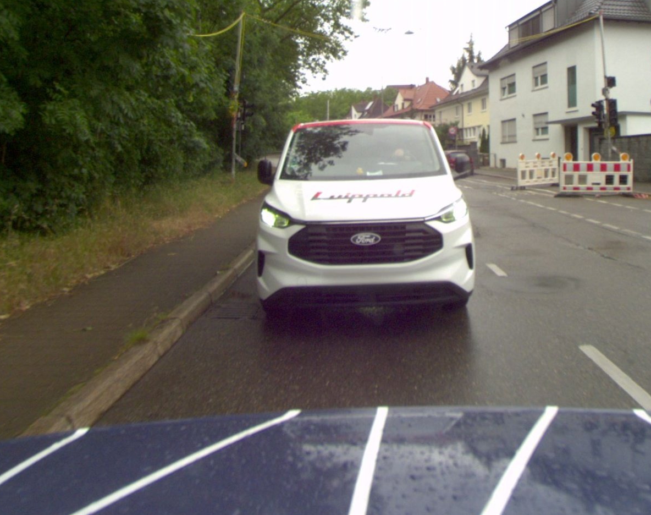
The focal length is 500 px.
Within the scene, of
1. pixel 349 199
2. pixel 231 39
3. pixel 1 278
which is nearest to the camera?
pixel 349 199

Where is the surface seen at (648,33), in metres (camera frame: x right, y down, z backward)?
(15.98, -10.82, -21.48)

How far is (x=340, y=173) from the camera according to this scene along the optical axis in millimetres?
6110

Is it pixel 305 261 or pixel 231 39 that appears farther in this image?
pixel 231 39

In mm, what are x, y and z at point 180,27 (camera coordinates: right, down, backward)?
(-1857, -2927, -6228)

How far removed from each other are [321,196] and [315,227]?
621 mm

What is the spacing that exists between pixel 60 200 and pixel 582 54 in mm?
24113

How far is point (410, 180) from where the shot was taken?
490 cm

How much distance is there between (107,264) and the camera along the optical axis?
6910 millimetres

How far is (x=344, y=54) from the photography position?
2723cm

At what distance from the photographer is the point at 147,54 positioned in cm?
647

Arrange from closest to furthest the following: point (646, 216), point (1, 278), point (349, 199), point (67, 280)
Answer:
1. point (349, 199)
2. point (1, 278)
3. point (67, 280)
4. point (646, 216)

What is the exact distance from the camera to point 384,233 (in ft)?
13.1

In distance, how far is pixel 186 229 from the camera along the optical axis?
9.79m

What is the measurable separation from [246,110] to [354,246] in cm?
1303

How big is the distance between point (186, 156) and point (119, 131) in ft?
10.3

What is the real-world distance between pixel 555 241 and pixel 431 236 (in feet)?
17.9

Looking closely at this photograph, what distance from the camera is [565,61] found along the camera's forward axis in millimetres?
24098

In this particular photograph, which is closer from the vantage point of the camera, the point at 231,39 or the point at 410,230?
the point at 410,230

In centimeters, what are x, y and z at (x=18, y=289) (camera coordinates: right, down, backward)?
(-287, 24, -529)

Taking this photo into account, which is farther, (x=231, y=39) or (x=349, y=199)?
(x=231, y=39)

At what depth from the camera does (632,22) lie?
70.0 ft

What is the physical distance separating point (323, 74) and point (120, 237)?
2502cm
